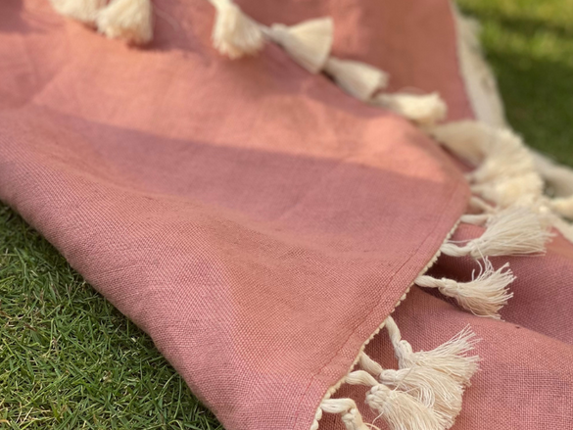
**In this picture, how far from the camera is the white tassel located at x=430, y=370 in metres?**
around 0.614 metres

